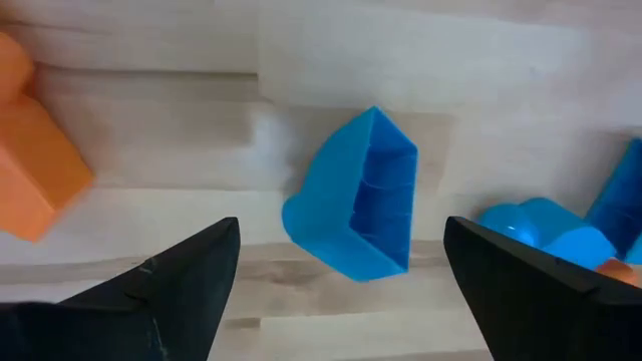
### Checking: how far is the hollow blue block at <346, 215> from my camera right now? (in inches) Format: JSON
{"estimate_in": 4.6}

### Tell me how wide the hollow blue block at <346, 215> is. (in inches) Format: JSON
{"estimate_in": 2.1}

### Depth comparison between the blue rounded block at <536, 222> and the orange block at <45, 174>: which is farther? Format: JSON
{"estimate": "blue rounded block"}

